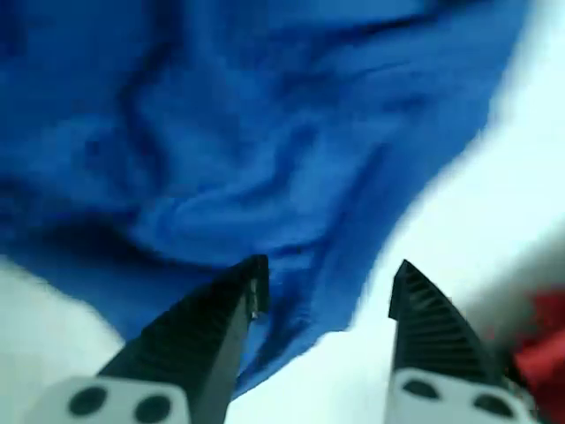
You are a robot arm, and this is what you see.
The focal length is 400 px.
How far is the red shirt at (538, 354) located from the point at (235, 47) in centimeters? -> Somewhere around 17.9 centimeters.
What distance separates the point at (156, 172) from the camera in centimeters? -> 16.2 centimeters.
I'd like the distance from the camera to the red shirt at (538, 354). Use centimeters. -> Its depth is about 17.0 centimeters.
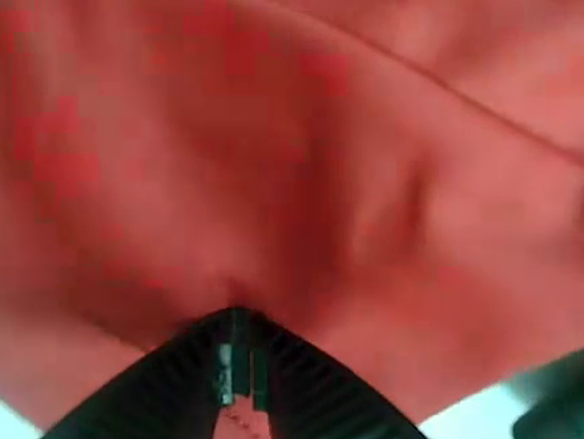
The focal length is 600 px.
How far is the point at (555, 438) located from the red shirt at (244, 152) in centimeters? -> Somewhere around 8.0 centimeters.
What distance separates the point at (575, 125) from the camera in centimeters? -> 11.1 centimeters.
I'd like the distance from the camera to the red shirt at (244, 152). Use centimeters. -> Its depth is about 11.5 centimeters.
